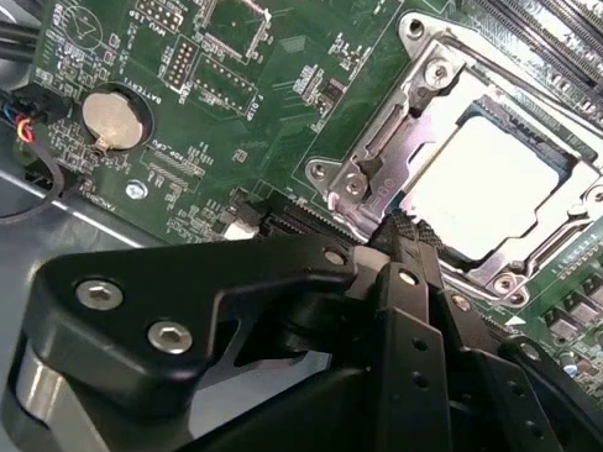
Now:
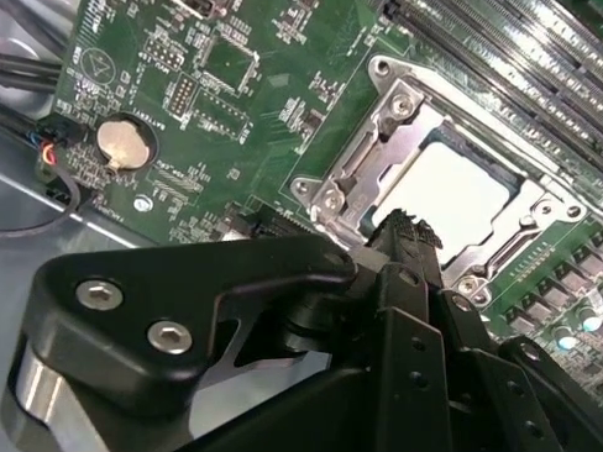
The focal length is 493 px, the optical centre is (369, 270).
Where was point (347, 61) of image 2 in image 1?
[374, 20]
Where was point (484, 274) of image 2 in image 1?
[524, 271]
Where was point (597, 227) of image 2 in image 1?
out of view
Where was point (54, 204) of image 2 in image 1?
[35, 190]
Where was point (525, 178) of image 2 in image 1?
[578, 160]
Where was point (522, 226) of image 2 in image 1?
[570, 216]
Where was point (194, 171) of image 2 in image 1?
[195, 152]
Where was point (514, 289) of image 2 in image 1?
[556, 288]
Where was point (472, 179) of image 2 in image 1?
[517, 161]
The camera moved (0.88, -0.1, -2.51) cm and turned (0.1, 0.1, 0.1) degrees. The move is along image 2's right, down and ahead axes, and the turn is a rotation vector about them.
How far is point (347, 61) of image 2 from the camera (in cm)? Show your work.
Match in image 1: (374, 20)
Lens distortion: small
Corrected for the turn = (374, 20) rotated by (-0.1, -0.1, -0.1) degrees = (373, 21)
Shift in y = 21 − 61 = -40 px
Pixels from centre = 21 − 270 = -249 px
Depth = (focal length × move down − pixels from centre × move ahead) / shift = (493 × (-0.1) − (-249) × (-2.51)) / (-40) = (-49.3 − 624.99) / (-40) = -674.29 / (-40) = 16.9 cm
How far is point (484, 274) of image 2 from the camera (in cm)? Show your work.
Match in image 1: (524, 271)
Lens distortion: small
Corrected for the turn = (524, 271) rotated by (-0.1, -0.1, -0.1) degrees = (523, 272)
Shift in x = 523 − 484 = 39 px
Pixels from centre = 523 − 369 = 154 px
Depth = (focal length × move right − pixels from centre × move ahead) / shift = (493 × 0.88 − 154 × (-2.51)) / 39 = (433.84 − (-386.54)) / 39 = 820.38 / 39 = 21.0 cm
